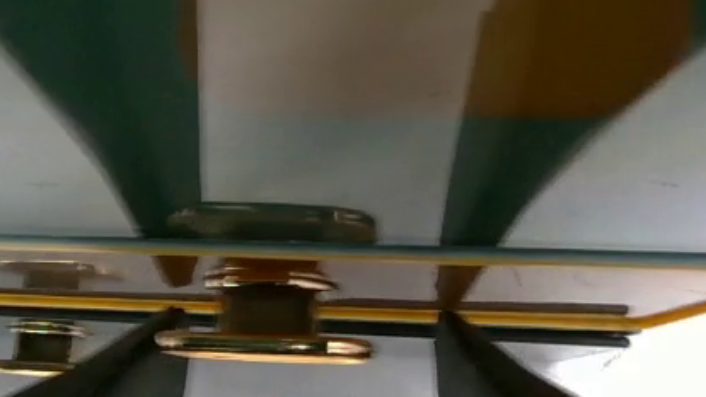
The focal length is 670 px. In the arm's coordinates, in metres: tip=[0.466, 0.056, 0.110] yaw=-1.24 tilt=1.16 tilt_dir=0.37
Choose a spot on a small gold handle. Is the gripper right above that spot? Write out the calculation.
Small gold handle: pixel (263, 321)
Spot straight below the gripper: (311, 326)
Gap right in the picture ~ -0.005 m
Gap up in the picture ~ -0.005 m
Picture right, in the arm's axes = (cos(yaw), sin(yaw)) = (cos(-1.24), sin(-1.24)) = (0.325, -0.946)
Picture up, in the arm's axes = (-sin(yaw), cos(yaw)) = (0.946, 0.325)
Move = gap right * picture right + gap up * picture up = -0.005 * (0.325, -0.946) + (-0.005) * (0.946, 0.325) = (-0.006, 0.003) m
Goal = tip + move = (0.466, 0.056) + (-0.006, 0.003) = (0.460, 0.059) m
Distance to move = sqrt((-0.006)**2 + 0.003**2) = 0.007 m
Lined up (within 0.02 m)? 0.007 < 0.02, so yes
